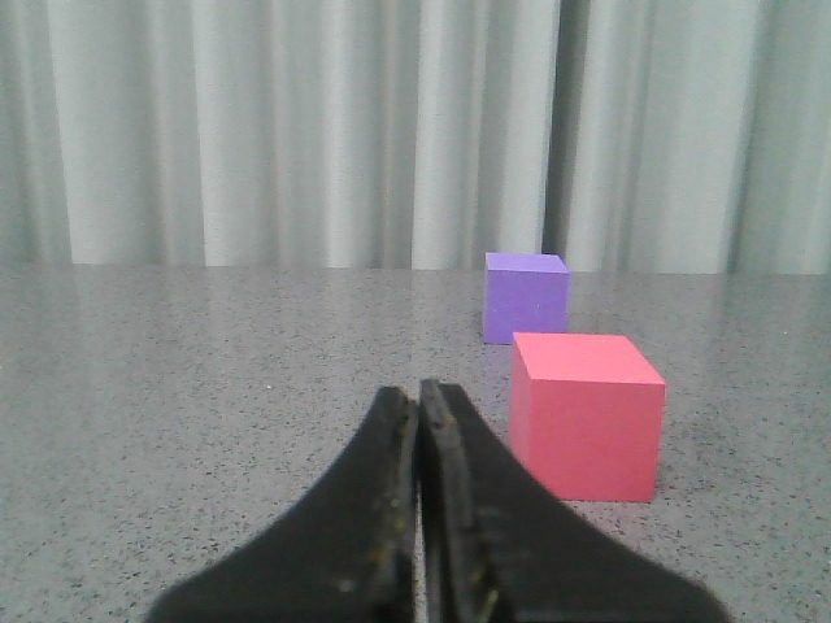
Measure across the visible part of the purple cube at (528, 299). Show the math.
Physical span ≈ 6.2 cm
Edges: (484, 297), (567, 301)
Apparent span = √((567 − 484)² + (301 − 297)²) = 83 px
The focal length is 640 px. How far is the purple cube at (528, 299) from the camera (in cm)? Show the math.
Depth = focal length × physical span / apparent span = 640 × 6.2 / 83 = 47.8 cm
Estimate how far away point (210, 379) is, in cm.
42.1
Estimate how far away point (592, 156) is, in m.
0.697
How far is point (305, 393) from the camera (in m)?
0.403
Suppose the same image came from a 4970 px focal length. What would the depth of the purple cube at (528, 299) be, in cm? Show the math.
Depth = focal length × physical span / apparent span = 4970 × 6.2 / 83 = 371.3 cm
